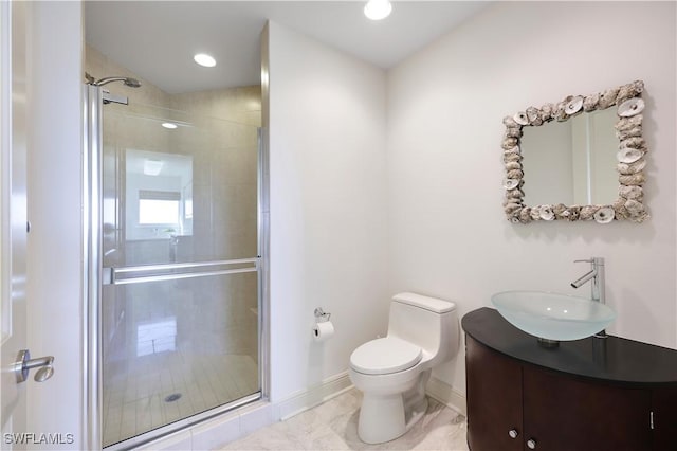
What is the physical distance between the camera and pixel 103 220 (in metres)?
1.39

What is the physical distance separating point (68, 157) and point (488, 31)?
2.36 meters

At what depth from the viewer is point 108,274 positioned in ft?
4.63

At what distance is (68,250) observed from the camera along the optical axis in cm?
127

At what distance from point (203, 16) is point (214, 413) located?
2.43m

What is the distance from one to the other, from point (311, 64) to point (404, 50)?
73cm

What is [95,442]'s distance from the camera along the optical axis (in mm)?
1337

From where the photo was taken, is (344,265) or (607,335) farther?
(344,265)

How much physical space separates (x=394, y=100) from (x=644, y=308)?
6.52 ft

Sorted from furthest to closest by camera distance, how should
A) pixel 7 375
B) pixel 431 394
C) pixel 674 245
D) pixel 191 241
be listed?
pixel 431 394 → pixel 191 241 → pixel 674 245 → pixel 7 375

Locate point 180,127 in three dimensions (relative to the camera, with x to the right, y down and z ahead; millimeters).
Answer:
(-931, -576, 1659)

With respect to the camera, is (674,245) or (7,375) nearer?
(7,375)

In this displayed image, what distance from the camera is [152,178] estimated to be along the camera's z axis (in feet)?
5.14

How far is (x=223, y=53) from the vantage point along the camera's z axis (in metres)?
2.14

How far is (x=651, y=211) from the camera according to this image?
118cm

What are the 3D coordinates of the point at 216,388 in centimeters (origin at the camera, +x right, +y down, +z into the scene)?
(-77, 103, 178)

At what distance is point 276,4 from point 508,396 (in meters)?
2.34

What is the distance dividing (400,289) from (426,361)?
26.2 inches

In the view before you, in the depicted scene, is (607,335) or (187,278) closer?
(607,335)

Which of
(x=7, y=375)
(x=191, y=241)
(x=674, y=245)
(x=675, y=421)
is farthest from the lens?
(x=191, y=241)

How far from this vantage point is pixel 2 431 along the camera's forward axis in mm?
550

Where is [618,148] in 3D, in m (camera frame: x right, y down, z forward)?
(1.24, -0.34, 1.25)

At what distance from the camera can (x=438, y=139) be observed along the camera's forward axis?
1999 mm
